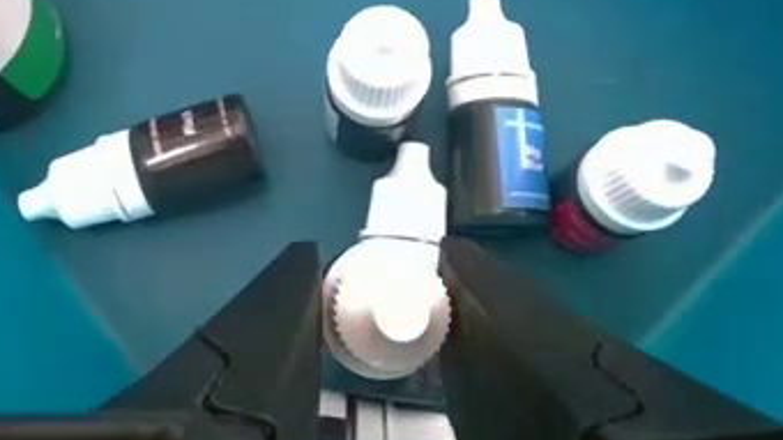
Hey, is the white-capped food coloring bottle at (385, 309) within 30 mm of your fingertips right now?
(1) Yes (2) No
1
